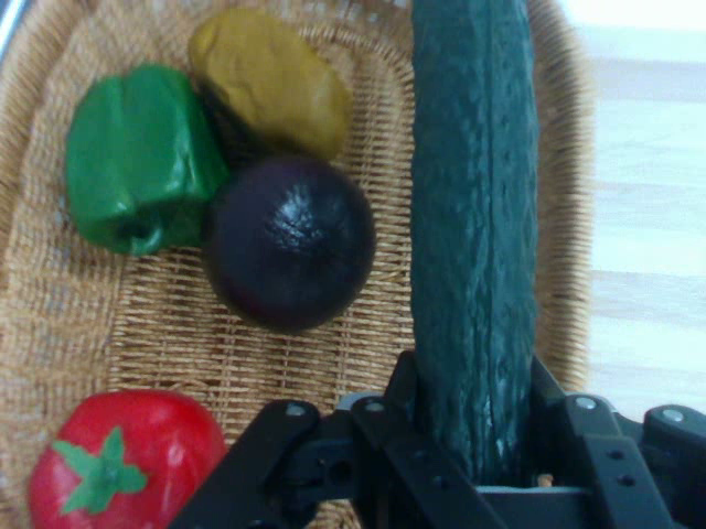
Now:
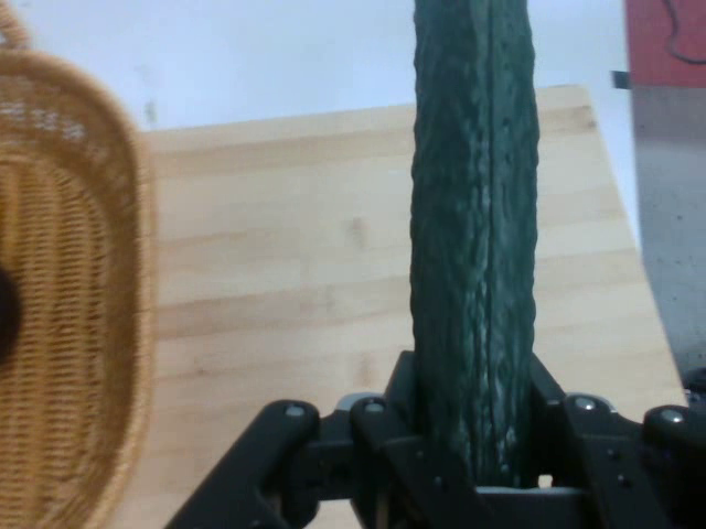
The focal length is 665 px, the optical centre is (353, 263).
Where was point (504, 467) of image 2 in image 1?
moved
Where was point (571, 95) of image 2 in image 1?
out of view
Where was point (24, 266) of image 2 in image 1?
[358, 184]
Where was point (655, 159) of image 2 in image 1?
out of view
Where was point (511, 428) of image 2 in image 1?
moved
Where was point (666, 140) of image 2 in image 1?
out of view
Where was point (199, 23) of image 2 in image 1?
out of view
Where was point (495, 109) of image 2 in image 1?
moved
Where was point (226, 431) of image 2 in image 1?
hidden
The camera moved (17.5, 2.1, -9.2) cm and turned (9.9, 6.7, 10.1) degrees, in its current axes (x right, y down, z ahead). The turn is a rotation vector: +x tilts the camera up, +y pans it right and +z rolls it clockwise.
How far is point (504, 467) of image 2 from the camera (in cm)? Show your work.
Match in image 1: it moved, so can't triangulate
Depth by eye ≈ 14.3 cm
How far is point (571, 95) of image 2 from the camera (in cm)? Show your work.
Match in image 1: out of view, so can't triangulate
Depth by eye ≈ 51.0 cm
